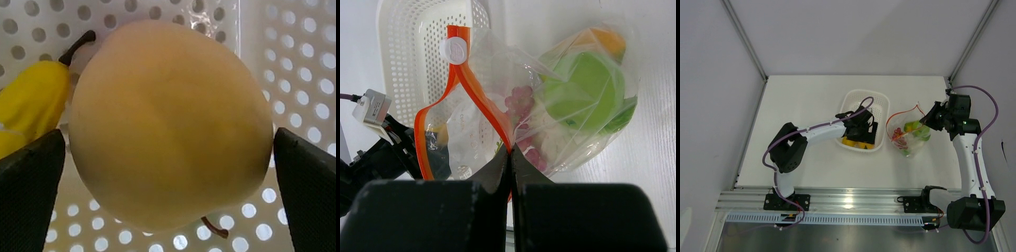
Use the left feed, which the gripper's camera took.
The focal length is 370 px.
Operator: Tell me the distance from the viewpoint to the yellow fruit at pixel x=8, y=119.
a: 14.0 centimeters
b: 28.1 centimeters
Robot: a
Operator: Report the depth value at the round orange-yellow fruit at pixel x=163, y=119.
a: 6.1 centimeters
b: 11.9 centimeters
Robot: b
Operator: Could you figure out which of the spot at pixel x=119, y=207 and the spot at pixel x=67, y=115 is farther away?
a: the spot at pixel x=67, y=115
b: the spot at pixel x=119, y=207
Robot: a
Operator: Estimate the camera's range to the spot at pixel x=306, y=243.
a: 11.7 centimeters
b: 21.8 centimeters
Robot: a
Operator: How far is the spot at pixel x=75, y=185 from me, looking through this camera?
a: 40.2 centimeters
b: 19.9 centimeters
Robot: b
Operator: is the spot at pixel x=50, y=152 closer than 20 centimeters to the camera
a: Yes
b: No
Robot: a
Operator: Between the spot at pixel x=72, y=235 and the yellow fruit at pixel x=8, y=119, how far is it?
a: 6.9 centimeters
b: 3.4 centimeters
c: 14.2 centimeters
d: 29.1 centimeters
Robot: a
Operator: What's the depth of the spot at pixel x=72, y=235 in this frame?
a: 26.6 centimeters
b: 18.0 centimeters
Robot: b
